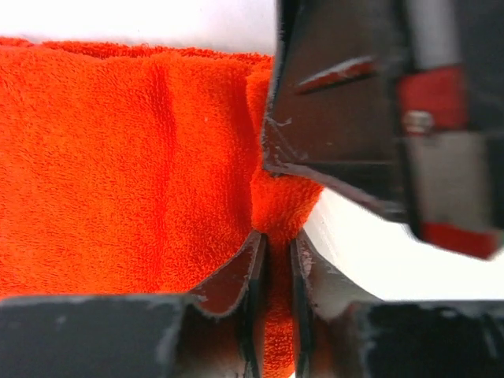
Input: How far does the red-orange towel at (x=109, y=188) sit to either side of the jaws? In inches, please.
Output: 2.9 inches to the left.
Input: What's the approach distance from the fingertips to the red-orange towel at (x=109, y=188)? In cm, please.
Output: About 1.4 centimeters along the axis.
